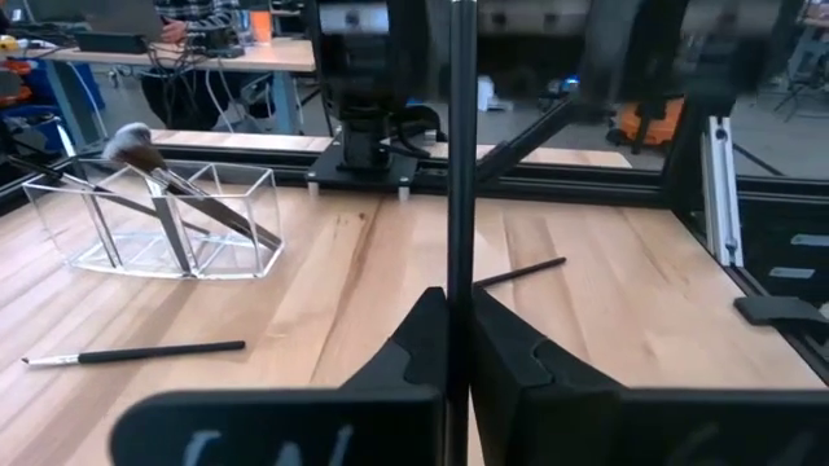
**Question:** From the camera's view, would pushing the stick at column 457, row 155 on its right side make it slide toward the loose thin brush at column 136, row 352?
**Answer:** yes

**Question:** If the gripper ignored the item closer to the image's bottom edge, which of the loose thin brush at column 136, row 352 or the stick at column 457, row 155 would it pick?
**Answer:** the stick

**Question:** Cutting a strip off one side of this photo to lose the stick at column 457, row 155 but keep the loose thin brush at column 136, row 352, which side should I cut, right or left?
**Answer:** right

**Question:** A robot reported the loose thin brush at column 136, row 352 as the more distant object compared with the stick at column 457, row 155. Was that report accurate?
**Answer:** yes

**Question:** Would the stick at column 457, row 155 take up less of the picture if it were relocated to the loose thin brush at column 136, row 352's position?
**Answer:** yes

